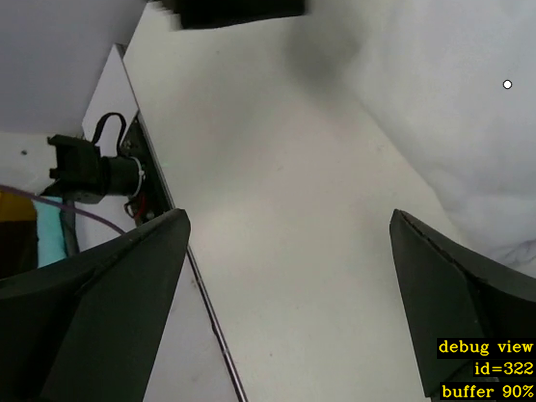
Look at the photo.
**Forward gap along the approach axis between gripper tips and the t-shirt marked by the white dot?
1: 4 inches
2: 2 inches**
1: 4 inches

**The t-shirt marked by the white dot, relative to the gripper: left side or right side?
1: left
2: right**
2: right

